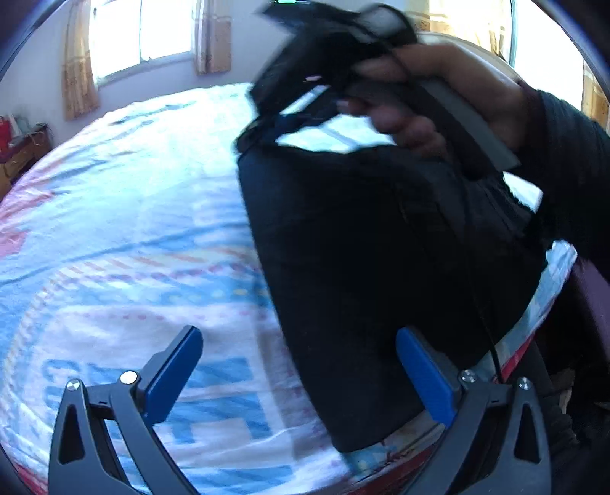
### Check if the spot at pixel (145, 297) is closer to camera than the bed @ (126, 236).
Yes

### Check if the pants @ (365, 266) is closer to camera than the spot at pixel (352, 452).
No

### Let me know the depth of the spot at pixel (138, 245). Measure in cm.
14.5 cm or so.

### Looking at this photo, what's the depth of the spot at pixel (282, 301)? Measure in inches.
Maybe 4.7 in.

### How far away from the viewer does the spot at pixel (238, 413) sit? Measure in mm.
The camera is 88 mm from the spot at pixel (238, 413).

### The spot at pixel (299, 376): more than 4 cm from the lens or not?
Yes

